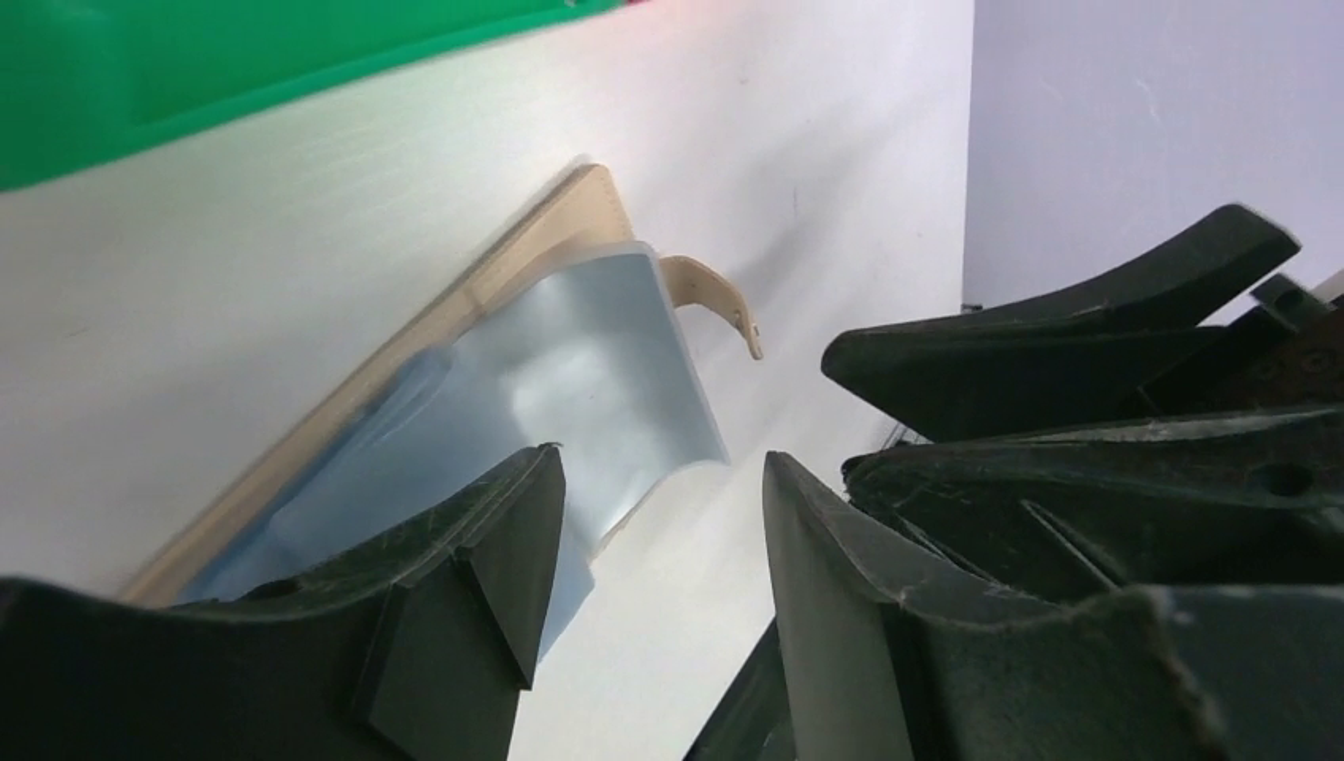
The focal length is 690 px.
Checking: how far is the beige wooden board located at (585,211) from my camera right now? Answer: 7.6 inches
